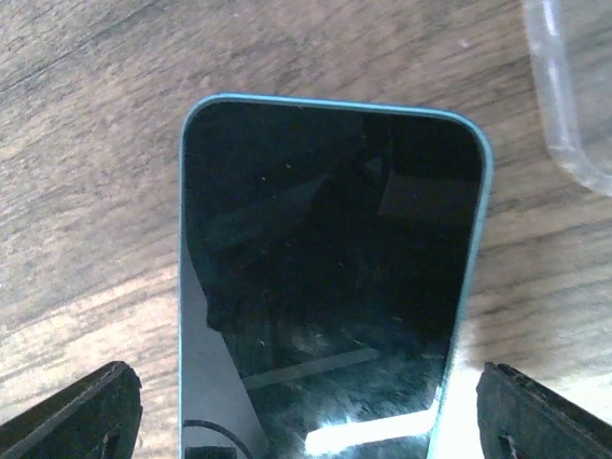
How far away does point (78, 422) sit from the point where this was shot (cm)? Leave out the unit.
7.3
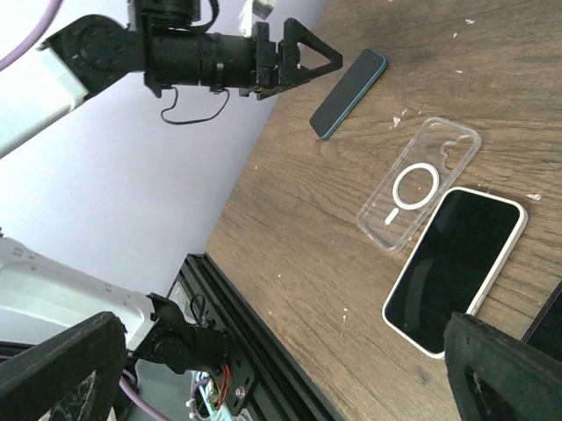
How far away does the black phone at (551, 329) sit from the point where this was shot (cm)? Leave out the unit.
23.9
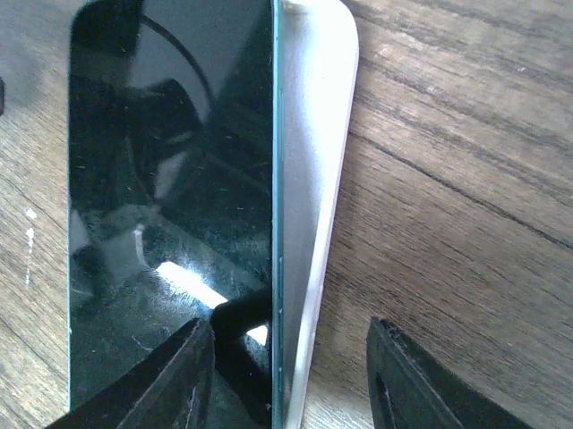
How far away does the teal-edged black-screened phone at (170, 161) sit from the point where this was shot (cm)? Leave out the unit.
10.2
